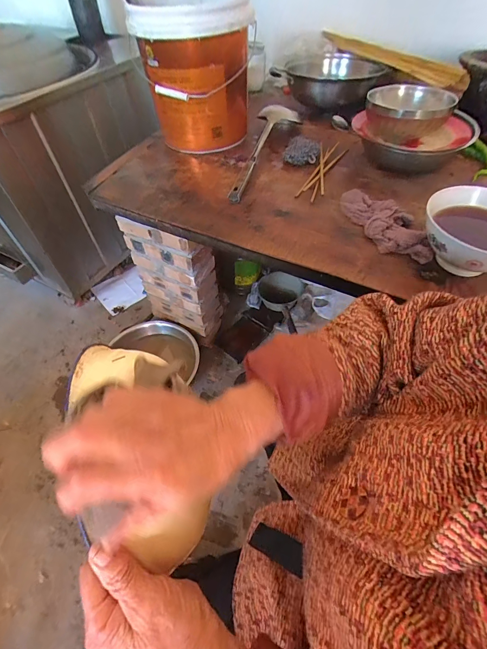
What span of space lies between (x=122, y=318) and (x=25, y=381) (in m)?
0.391

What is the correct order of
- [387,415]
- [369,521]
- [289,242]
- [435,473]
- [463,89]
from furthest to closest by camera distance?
[463,89] → [289,242] → [387,415] → [369,521] → [435,473]

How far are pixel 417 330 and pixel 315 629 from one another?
24.3 centimetres

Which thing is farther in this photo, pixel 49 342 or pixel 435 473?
pixel 49 342

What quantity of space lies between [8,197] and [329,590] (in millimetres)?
1157

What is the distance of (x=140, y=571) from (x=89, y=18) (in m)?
1.570

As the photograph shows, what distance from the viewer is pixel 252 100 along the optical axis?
1031 mm

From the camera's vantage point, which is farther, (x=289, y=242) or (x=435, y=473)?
(x=289, y=242)

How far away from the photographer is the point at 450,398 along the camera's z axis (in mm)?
245

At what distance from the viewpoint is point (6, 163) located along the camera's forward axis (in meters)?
0.887

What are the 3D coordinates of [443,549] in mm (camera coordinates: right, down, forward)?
(94, 106, 150)

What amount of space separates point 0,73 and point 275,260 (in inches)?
43.27

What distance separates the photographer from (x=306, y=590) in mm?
255

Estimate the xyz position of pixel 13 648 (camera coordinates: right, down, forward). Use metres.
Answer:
(-0.513, 0.723, 0.714)

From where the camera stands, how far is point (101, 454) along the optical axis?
20.3cm

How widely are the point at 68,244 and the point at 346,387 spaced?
1.125 metres

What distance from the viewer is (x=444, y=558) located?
0.150 m

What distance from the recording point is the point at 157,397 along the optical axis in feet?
0.809

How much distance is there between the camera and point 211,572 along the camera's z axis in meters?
0.714

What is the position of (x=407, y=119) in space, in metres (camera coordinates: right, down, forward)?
(0.311, -0.389, 0.609)

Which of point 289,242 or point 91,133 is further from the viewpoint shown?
point 91,133

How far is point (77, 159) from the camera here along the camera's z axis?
1.070 meters

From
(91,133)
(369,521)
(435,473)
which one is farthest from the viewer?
(91,133)
